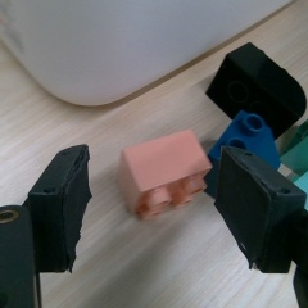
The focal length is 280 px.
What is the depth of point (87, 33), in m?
0.103
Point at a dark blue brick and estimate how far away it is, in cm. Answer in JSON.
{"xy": [244, 135], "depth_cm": 10.8}
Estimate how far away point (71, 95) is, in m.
0.135
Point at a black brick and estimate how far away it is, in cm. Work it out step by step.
Position in the image: (256, 87)
Edge pixels: (222, 64), (293, 123)
Span in pixels = √((293 - 222)² + (123 - 64)²) = 92 px
Actual span ≈ 4.6 cm
Distance from the camera = focal length · actual span / span in pixels = 280 · 4.6 / 92 = 14.0 cm
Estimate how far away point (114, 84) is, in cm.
13.0
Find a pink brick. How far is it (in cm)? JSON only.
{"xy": [166, 172], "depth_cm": 9.1}
